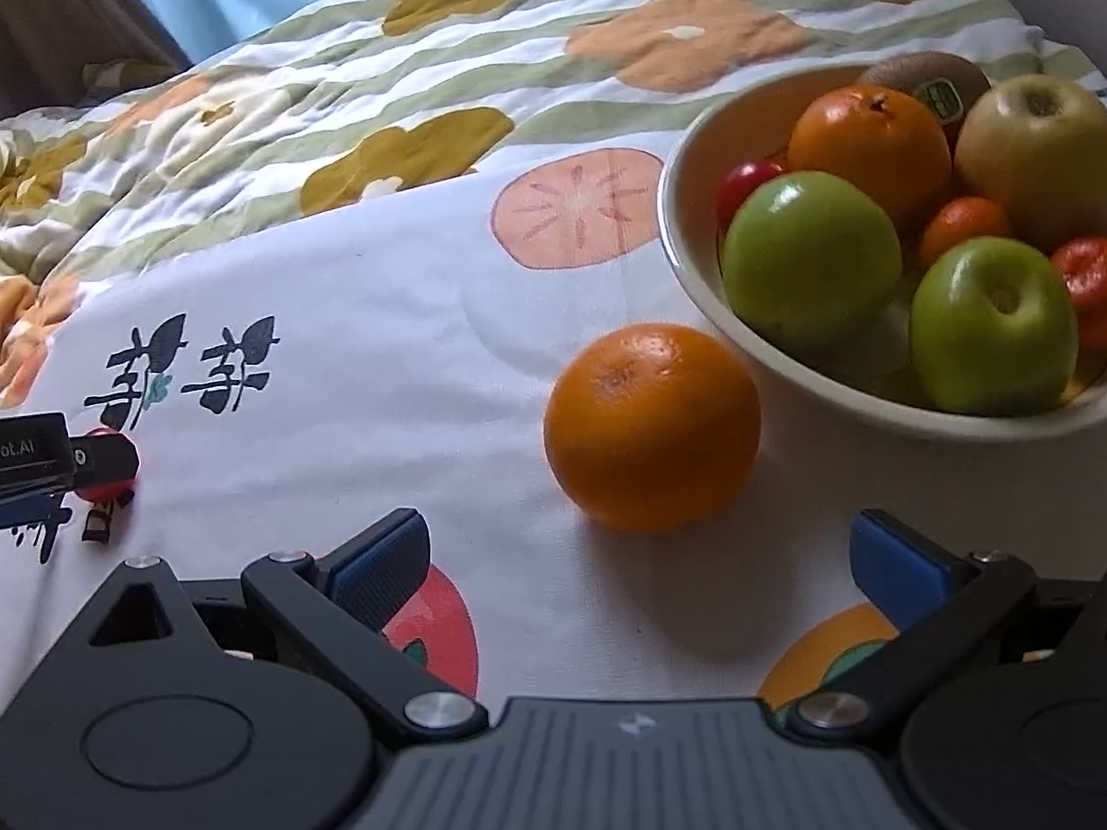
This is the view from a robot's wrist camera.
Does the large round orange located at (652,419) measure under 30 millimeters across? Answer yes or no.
No
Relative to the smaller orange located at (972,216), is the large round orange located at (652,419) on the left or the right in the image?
Left
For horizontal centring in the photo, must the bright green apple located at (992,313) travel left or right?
Left
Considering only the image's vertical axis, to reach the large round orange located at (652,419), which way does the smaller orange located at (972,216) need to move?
Down
